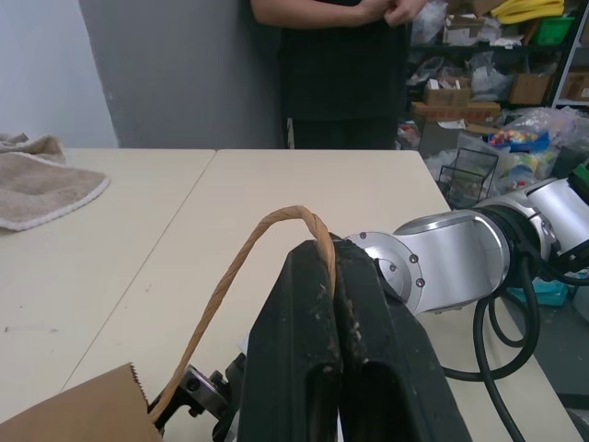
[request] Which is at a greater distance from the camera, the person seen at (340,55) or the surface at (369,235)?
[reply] The person seen at (340,55) is farther.
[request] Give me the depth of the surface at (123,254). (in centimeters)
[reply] It's about 45 centimeters away.
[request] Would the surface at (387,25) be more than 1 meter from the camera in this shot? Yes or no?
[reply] No.
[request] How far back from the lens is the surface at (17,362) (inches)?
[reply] Depth: 13 inches.
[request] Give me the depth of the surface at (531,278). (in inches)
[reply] Roughly 9 inches.
